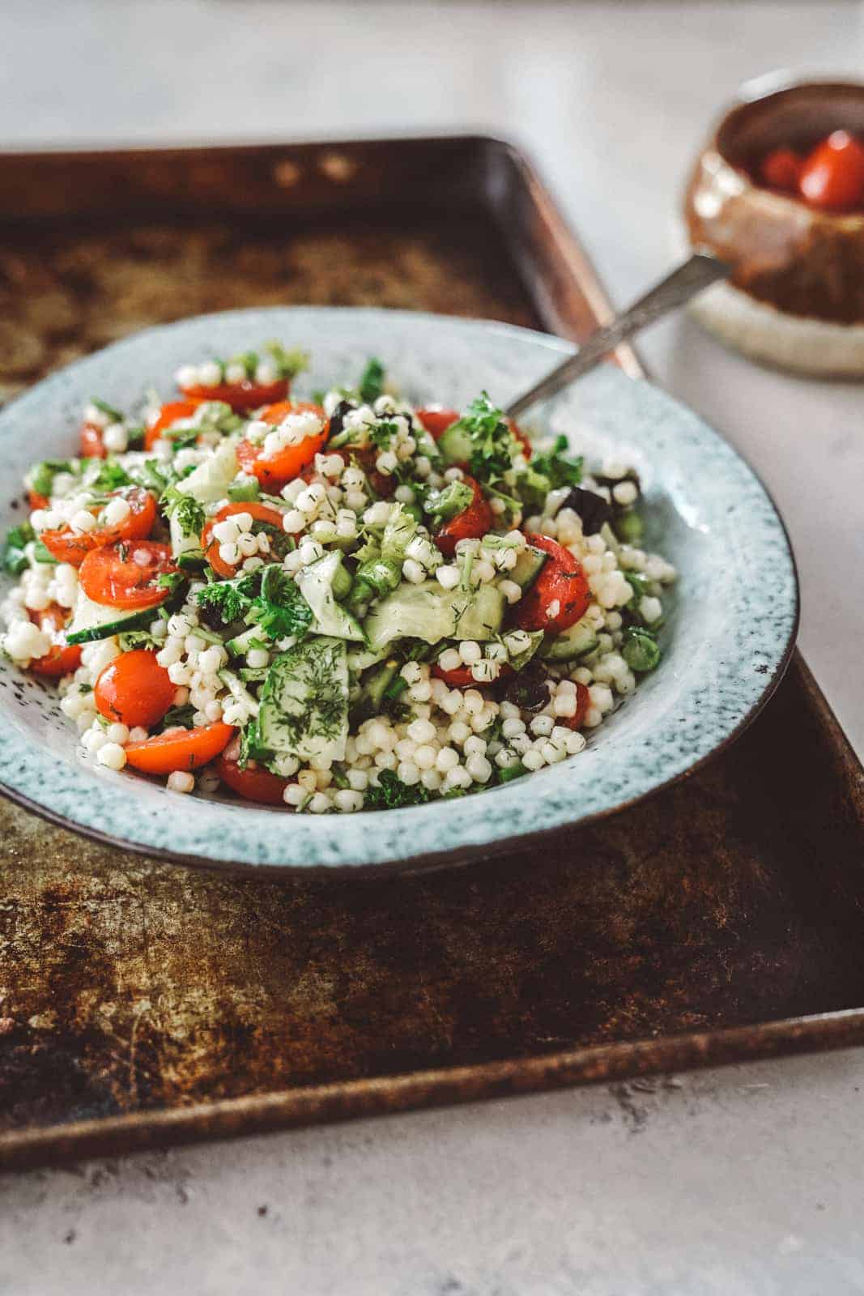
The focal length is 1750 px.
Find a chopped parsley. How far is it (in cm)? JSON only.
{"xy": [261, 603], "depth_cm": 52.6}
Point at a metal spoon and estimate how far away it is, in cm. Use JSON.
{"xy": [627, 324], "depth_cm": 67.7}
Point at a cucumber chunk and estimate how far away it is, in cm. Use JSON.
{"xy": [306, 701], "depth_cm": 52.0}
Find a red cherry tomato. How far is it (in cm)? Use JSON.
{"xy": [104, 535], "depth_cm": 55.3}
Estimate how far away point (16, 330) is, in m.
0.758
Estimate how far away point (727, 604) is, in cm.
55.2
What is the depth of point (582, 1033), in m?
0.501
